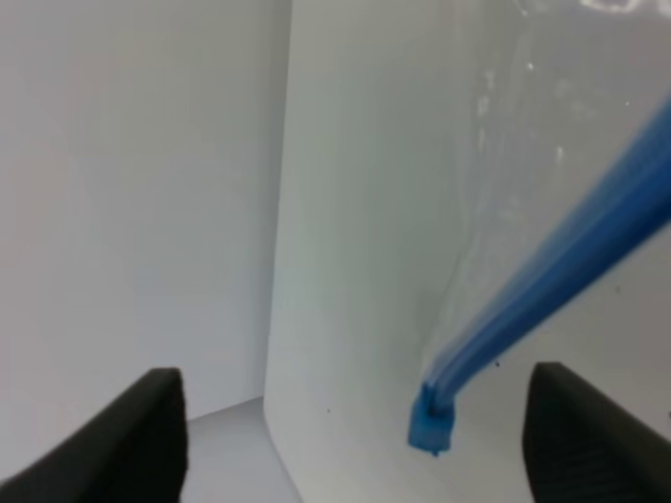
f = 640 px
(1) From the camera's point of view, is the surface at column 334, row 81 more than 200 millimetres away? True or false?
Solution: true
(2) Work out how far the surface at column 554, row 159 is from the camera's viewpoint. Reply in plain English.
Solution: From the lens, the surface at column 554, row 159 is about 24.7 centimetres away.
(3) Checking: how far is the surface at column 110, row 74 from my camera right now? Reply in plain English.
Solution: From the lens, the surface at column 110, row 74 is about 40.8 centimetres away.
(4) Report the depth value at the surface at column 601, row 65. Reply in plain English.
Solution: The z-distance from the camera to the surface at column 601, row 65 is 21.8 centimetres.
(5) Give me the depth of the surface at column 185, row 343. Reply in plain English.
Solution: The range from the camera to the surface at column 185, row 343 is 57.8 centimetres.
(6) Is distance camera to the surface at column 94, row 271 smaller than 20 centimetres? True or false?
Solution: false
